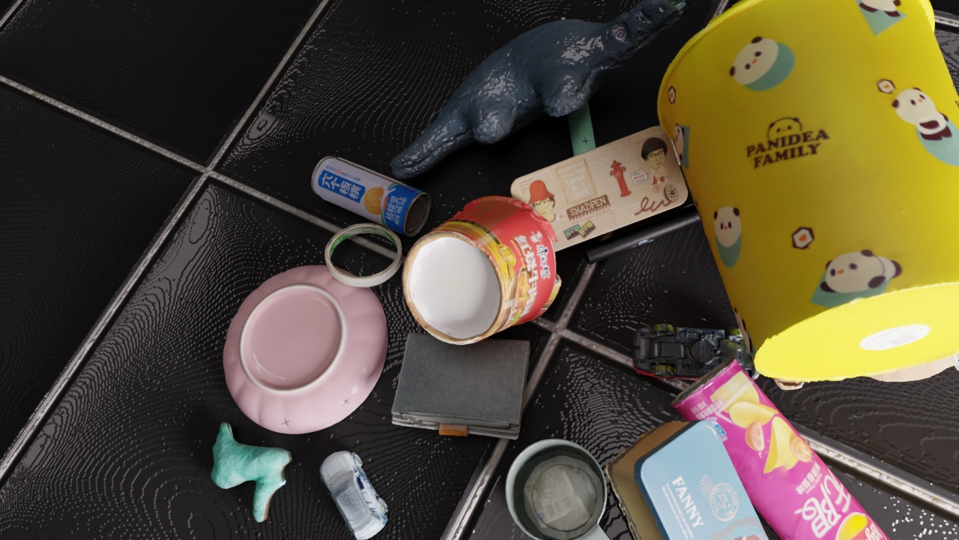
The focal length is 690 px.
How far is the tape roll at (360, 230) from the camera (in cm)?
77.0
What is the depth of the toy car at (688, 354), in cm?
66.0
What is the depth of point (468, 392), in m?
0.68
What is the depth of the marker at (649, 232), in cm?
72.7
